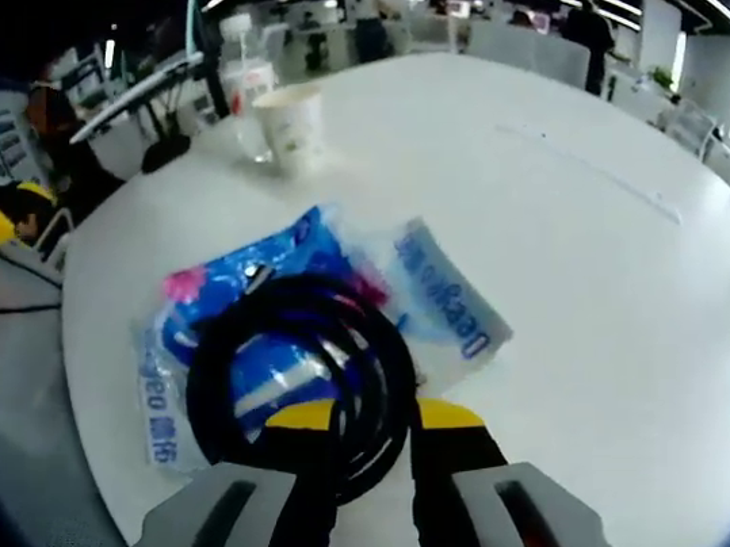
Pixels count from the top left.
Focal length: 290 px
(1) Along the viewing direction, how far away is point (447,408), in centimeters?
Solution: 9.0
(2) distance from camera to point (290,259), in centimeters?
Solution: 16.2
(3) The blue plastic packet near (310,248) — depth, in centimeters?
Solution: 15.3
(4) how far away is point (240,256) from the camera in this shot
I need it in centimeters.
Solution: 17.5
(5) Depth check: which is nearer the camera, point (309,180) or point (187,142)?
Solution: point (309,180)
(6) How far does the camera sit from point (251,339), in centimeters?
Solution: 13.6
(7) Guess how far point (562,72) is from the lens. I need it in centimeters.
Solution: 58.1
